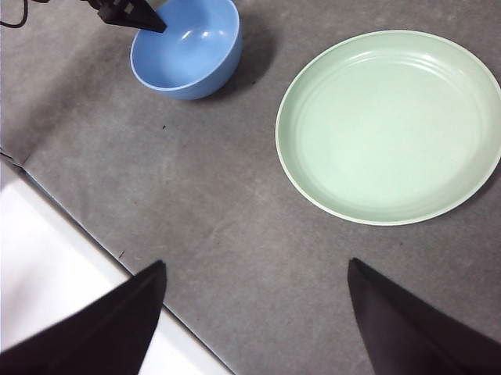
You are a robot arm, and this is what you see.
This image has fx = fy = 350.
Q: my fingertips and the plate at (387,124), less than 55 cm apart?
A: Yes.
Q: what in-plane offset gets the end effector aligned with the bowl at (192,55) in the wrist cam view
A: 8.3 cm left, then 6.5 cm up.
Q: Quick check: fingertips to the bowl at (192,55), along the approach axis, how far?
A: Around 38.4 cm.
